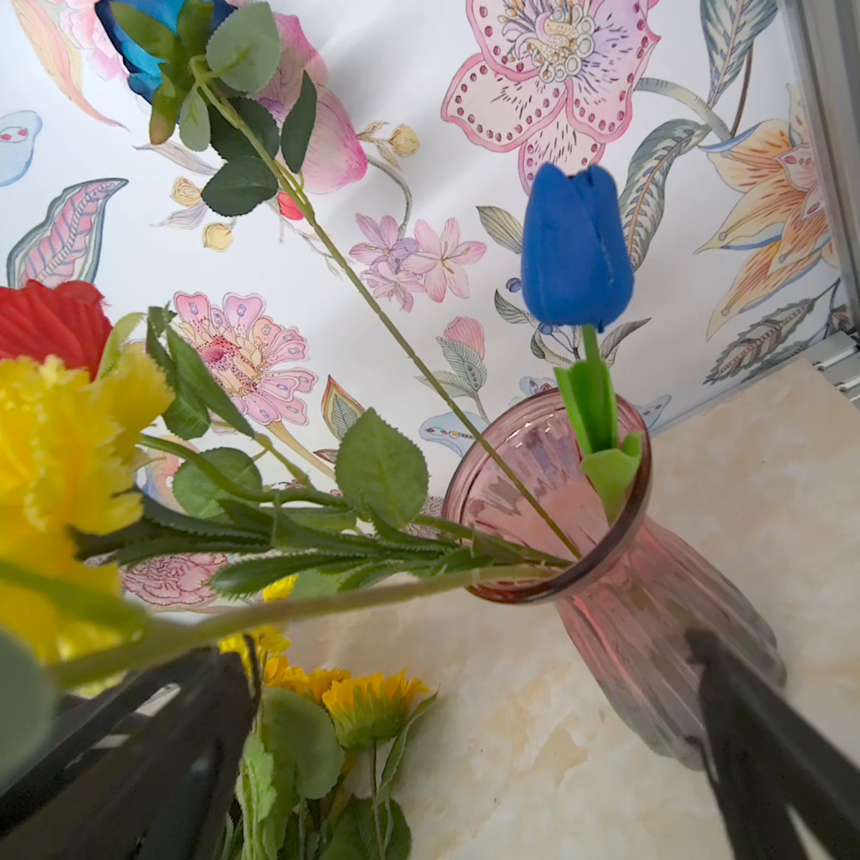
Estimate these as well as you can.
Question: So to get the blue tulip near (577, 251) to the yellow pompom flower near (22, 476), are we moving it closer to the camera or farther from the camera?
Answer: Closer

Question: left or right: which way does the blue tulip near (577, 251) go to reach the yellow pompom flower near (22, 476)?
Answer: Left

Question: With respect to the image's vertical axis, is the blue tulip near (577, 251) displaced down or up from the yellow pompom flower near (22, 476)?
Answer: Up

